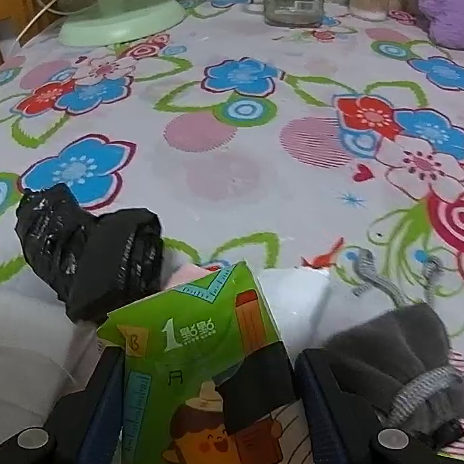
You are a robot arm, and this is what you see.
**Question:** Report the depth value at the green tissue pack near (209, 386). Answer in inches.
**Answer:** It's about 4.4 inches away.

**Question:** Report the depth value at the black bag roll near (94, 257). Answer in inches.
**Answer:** It's about 6.8 inches away.

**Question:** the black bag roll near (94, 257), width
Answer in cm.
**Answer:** Approximately 4.7 centimeters.

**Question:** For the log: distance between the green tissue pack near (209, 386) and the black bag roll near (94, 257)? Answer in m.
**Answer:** Around 0.086 meters.

